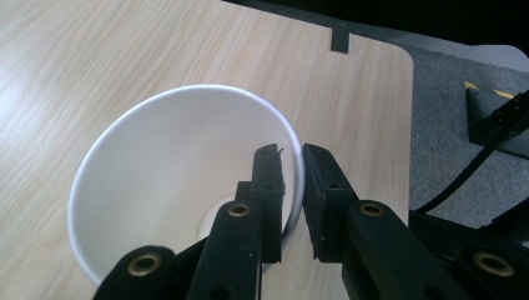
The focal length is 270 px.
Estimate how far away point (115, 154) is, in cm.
10.1
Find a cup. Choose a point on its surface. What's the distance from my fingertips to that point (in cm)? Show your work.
Where the fingertips would meet: at (289, 165), depth ≈ 11.2 cm
Cup: at (166, 164), depth ≈ 13.3 cm
Ahead = object depth − fingertip depth = 13.3 − 11.2 = 2.1 cm
Right of the fingertips ≈ -5.8 cm
Down from the fingertips ≈ 0.1 cm
Straight-line distance = √(ahead² + right² + down²) = √(2.1² + (-5.8)² + 0.1²) = 6.2 cm
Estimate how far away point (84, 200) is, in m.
0.093
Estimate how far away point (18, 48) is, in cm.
27.4
